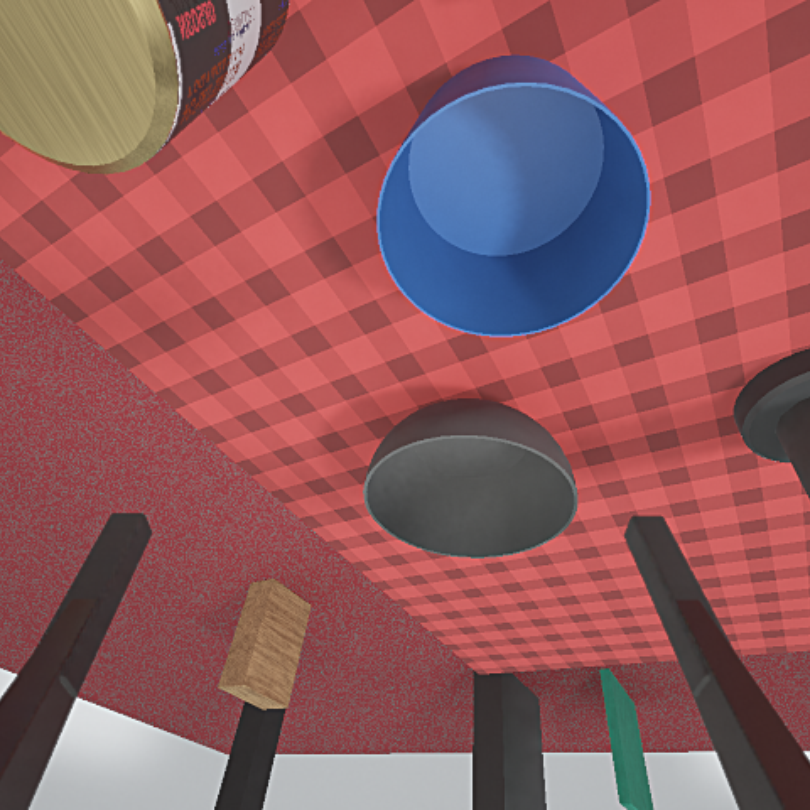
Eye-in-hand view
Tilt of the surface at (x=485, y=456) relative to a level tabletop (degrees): 0
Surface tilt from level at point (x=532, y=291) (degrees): 84
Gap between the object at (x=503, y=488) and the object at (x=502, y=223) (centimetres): 7.8
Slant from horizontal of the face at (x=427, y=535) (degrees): 84
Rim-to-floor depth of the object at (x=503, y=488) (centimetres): 5.6
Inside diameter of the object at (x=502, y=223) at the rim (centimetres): 10.3
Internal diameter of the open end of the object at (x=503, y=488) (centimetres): 13.8
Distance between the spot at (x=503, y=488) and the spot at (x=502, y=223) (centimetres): 21.9
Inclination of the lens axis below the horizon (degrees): 44
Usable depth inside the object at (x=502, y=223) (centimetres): 6.1
